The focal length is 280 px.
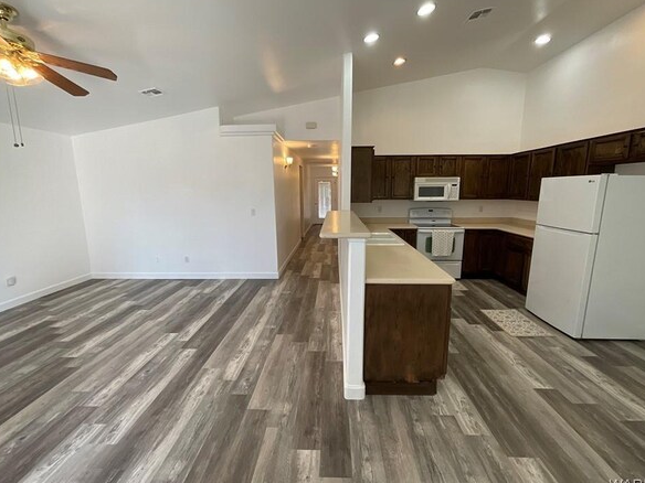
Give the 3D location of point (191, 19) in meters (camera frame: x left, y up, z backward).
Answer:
(1.04, 1.78, -2.20)

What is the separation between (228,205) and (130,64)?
2297mm

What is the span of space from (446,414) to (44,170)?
5924 mm

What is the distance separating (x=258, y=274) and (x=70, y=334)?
2.49m

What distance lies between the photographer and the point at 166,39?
2401 mm

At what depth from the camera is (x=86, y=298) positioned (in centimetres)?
414

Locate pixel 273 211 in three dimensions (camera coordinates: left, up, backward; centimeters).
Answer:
(82, 52, -469)

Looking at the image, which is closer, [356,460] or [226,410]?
[356,460]

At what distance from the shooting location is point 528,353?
8.80 ft

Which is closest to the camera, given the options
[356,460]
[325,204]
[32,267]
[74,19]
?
[356,460]

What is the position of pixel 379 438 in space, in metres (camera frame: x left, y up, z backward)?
(-0.36, -1.25, -1.80)

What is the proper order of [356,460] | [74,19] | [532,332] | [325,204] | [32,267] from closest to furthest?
[356,460] < [74,19] < [532,332] < [32,267] < [325,204]

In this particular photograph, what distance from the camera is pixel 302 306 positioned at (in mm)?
3813

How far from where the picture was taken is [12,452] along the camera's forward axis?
68.6 inches

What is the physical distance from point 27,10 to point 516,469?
14.0 ft

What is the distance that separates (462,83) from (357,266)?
456cm

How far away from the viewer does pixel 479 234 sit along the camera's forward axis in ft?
15.5

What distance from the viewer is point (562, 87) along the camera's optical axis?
155 inches

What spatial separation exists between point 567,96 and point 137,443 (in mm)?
6035

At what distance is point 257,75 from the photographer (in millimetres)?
3431

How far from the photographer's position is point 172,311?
3.66m

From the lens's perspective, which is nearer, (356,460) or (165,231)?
(356,460)

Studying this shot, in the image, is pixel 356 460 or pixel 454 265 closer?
pixel 356 460
